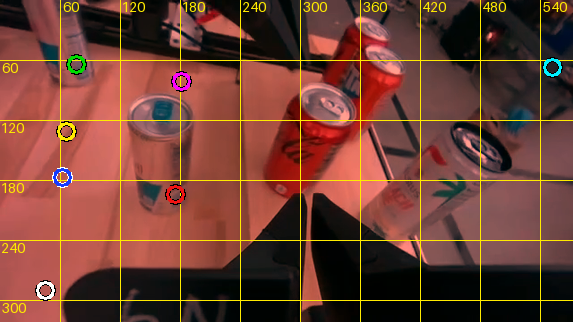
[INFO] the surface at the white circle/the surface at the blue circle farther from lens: the surface at the blue circle
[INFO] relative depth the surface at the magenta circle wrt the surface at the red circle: 16.3 cm
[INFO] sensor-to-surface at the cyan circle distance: 242.3 cm
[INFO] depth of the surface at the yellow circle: 35.1 cm
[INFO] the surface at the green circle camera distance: 37.3 cm
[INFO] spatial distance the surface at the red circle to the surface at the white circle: 13.3 cm
